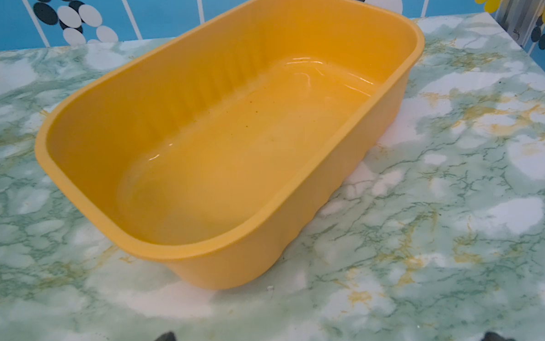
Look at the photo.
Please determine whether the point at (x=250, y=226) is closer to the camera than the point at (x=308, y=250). Yep
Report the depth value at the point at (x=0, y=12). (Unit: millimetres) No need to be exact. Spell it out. Four hundred thirty-seven millimetres
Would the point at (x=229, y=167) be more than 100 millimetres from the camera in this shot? Yep
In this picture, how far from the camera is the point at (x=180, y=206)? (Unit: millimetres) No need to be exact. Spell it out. Two hundred twenty-eight millimetres
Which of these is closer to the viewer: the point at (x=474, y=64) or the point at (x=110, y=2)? The point at (x=474, y=64)
